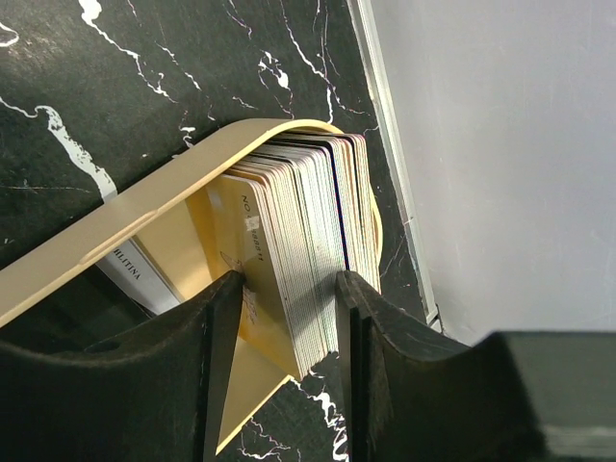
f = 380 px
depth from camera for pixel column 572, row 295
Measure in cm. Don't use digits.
Twenty-six centimetres.
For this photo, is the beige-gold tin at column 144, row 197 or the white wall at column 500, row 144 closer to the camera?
The beige-gold tin.
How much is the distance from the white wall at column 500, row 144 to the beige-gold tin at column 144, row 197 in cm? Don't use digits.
Twenty-one centimetres.
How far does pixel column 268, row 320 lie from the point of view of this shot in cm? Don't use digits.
Fifteen centimetres.
